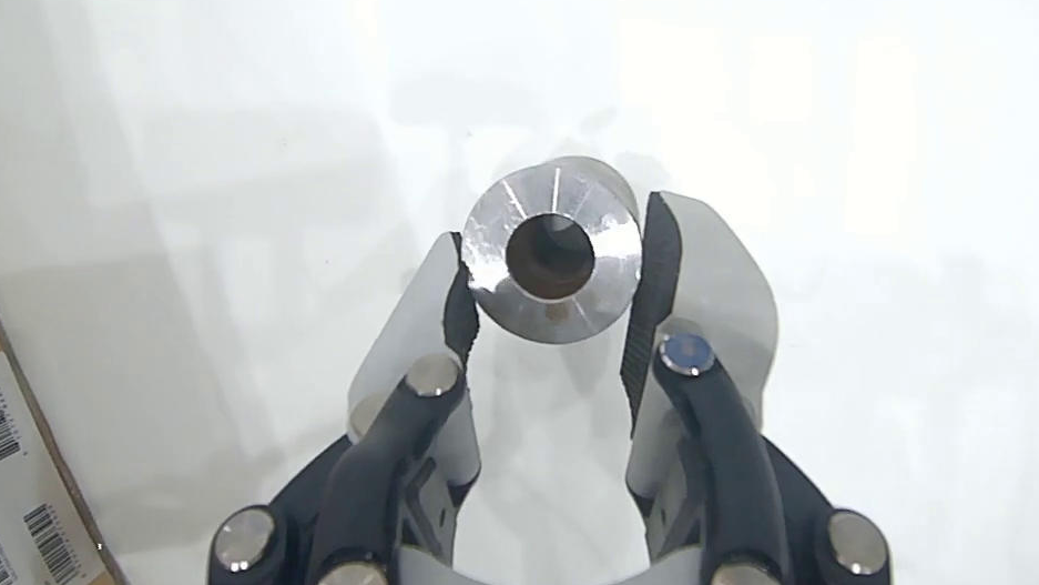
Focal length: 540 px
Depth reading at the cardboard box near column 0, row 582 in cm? 18
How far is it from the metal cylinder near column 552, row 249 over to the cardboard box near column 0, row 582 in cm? 24
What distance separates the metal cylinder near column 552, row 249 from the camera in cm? 11
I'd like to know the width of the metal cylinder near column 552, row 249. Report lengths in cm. 3
